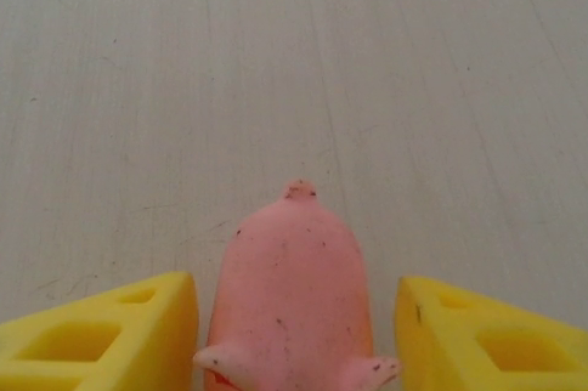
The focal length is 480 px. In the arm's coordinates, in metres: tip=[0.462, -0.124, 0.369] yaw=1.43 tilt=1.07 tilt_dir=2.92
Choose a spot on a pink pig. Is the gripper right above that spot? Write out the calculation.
Pink pig: pixel (289, 313)
Spot straight below the gripper: (298, 300)
Error right in the picture ≈ -0.004 m
Error up in the picture ≈ -0.008 m
Picture right, in the arm's axes = (cos(yaw), sin(yaw)) = (cos(1.43), sin(1.43)) = (0.140, 0.990)
Picture up, in the arm's axes = (-sin(yaw), cos(yaw)) = (-0.990, 0.140)
Move = error right × picture right + error up × picture up = -0.004 × (0.140, 0.990) + (-0.008) × (-0.990, 0.140) = (0.007, -0.005) m
Goal = tip + move = (0.462, -0.124) + (0.007, -0.005) = (0.469, -0.129) m
Length of the move = √(0.007² + (-0.005)²) = 0.009 m
Lined up (within 0.02 m)? 0.009 < 0.02, so yes
